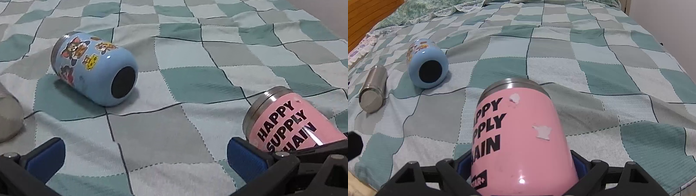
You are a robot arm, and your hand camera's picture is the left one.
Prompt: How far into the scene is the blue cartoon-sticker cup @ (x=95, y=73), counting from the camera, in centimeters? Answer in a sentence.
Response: The z-distance from the camera to the blue cartoon-sticker cup @ (x=95, y=73) is 30.1 cm.

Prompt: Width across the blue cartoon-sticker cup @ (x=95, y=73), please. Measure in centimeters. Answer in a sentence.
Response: A grasp on the blue cartoon-sticker cup @ (x=95, y=73) requires a jaw opening of about 7.6 cm.

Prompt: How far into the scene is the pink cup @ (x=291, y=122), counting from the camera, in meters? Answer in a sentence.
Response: From the viewpoint of this photo, the pink cup @ (x=291, y=122) is 0.207 m away.

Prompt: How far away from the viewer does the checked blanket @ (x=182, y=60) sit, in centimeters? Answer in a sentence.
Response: The checked blanket @ (x=182, y=60) appears at a camera distance of 44.3 cm.

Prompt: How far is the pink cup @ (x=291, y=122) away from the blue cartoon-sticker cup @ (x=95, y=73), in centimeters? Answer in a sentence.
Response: Measured in 3D, the distance from the pink cup @ (x=291, y=122) to the blue cartoon-sticker cup @ (x=95, y=73) is 22.2 cm.

